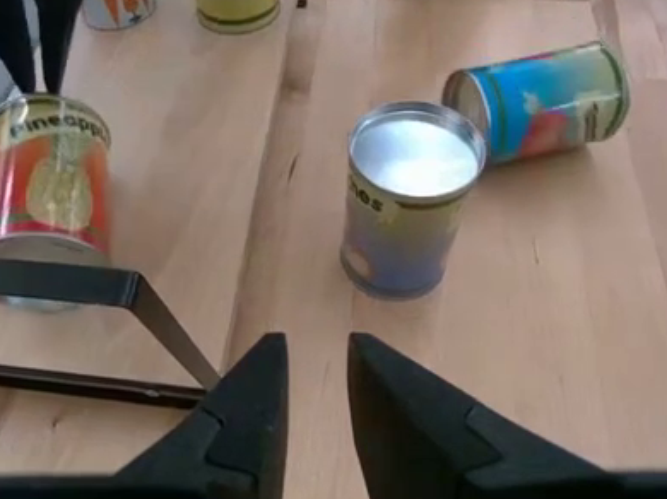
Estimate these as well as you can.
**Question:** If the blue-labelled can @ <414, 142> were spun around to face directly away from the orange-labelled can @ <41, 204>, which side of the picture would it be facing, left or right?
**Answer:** right

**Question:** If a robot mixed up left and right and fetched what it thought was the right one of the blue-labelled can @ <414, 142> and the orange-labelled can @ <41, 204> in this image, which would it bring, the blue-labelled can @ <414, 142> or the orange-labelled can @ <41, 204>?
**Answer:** the orange-labelled can

